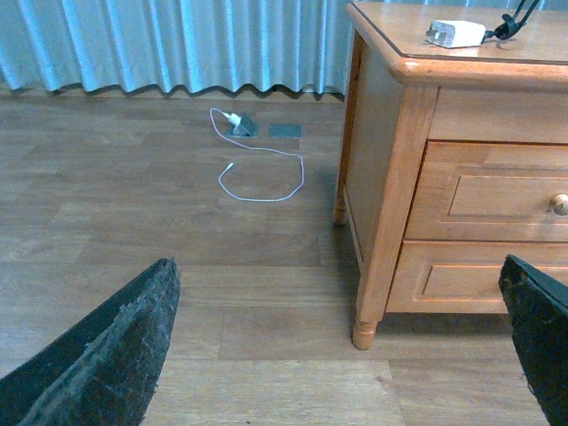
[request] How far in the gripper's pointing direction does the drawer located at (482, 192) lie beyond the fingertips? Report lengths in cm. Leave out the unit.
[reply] 34.3
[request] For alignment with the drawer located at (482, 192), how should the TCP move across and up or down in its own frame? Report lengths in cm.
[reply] 22.4 right; 16.9 down
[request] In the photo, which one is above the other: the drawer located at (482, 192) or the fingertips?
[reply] the drawer located at (482, 192)
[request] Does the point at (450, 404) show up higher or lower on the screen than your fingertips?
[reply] lower
